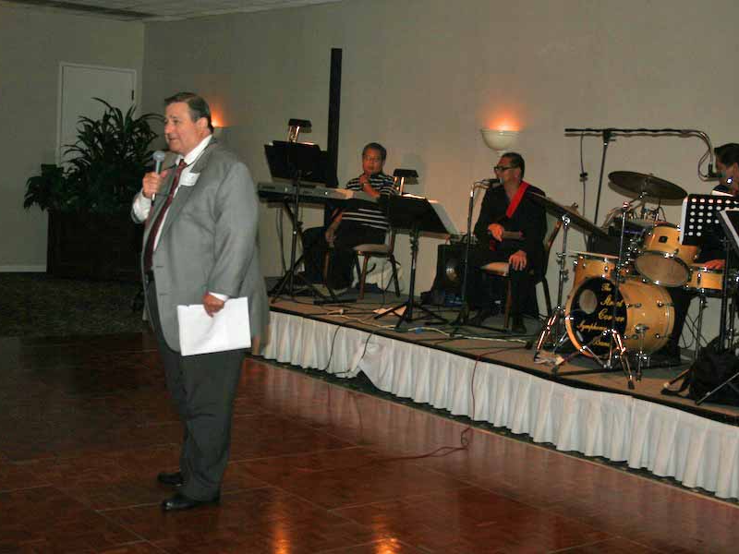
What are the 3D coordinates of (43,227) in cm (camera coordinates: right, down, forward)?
(-396, -60, 1191)

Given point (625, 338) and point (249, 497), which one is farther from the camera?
point (625, 338)

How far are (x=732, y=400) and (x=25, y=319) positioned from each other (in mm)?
5933

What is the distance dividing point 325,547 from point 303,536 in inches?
4.9

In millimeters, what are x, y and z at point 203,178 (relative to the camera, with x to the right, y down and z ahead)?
(-606, -360, 3575)

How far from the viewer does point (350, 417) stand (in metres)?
5.58

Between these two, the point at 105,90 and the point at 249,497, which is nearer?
the point at 249,497

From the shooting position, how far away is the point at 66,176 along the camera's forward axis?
11.6 m

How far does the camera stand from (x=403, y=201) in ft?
20.5

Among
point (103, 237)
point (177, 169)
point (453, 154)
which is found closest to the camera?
point (177, 169)

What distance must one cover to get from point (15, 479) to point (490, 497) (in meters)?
2.00

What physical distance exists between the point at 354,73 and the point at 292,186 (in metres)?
2.79

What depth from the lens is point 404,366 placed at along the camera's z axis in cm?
616

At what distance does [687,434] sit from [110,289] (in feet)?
24.0

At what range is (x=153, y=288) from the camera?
3.69 metres

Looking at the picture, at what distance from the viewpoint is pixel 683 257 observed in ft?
17.7

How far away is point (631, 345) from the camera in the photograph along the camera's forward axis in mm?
5397

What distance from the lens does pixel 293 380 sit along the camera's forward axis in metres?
6.53

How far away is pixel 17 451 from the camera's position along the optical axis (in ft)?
14.6

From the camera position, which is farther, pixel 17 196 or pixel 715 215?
pixel 17 196

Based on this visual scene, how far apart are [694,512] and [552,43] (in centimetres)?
457

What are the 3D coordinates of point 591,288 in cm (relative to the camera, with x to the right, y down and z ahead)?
(126, 7, 552)

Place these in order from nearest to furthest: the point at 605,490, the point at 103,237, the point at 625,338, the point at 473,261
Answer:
the point at 605,490 < the point at 625,338 < the point at 473,261 < the point at 103,237
